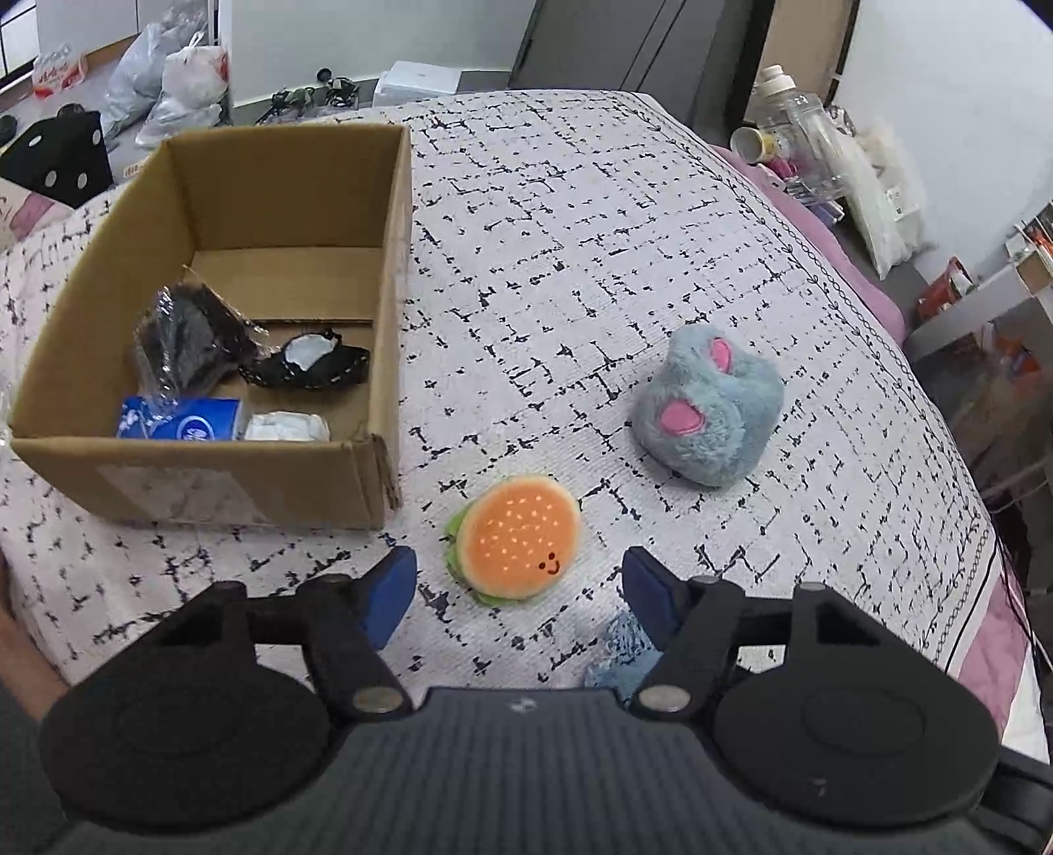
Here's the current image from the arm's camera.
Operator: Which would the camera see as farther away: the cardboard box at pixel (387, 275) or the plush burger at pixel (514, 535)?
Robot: The plush burger
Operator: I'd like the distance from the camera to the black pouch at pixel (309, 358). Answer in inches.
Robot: About 8.7 in
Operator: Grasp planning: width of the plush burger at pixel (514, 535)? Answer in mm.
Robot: About 60 mm
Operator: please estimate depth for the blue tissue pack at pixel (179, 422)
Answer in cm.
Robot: About 18.9 cm
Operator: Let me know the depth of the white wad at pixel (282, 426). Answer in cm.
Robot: About 19.7 cm
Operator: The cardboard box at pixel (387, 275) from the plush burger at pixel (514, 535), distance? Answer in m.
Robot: About 0.115 m
